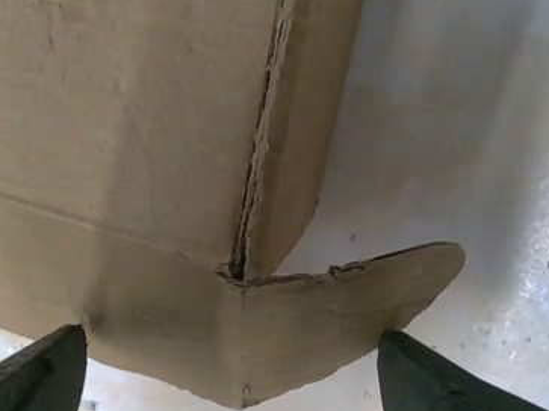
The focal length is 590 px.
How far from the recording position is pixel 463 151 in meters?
0.16

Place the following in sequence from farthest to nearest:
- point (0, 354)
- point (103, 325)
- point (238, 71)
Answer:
point (0, 354) > point (103, 325) > point (238, 71)

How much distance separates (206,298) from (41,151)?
0.04m

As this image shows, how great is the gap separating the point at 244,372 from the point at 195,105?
0.06m

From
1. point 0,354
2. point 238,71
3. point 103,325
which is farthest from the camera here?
point 0,354

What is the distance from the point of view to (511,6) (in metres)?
0.15

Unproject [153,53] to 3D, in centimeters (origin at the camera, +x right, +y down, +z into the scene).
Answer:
(-2.2, -2.7, 10.8)

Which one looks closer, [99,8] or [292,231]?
[99,8]

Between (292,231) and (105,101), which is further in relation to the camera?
(292,231)

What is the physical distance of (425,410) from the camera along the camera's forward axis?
111mm

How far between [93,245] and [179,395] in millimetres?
102

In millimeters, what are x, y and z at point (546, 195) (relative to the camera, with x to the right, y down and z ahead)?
(70, -2, 156)

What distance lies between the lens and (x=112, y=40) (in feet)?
0.36

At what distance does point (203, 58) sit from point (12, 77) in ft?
0.13

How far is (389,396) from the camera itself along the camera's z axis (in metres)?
0.14

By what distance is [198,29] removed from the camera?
106 mm

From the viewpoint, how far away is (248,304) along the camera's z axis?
0.12 metres

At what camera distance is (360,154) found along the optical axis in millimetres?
166

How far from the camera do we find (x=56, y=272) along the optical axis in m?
0.13

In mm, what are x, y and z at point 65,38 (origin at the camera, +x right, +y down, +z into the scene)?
(-39, -31, 111)

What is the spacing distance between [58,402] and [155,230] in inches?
1.72

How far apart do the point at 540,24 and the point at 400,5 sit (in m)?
0.03
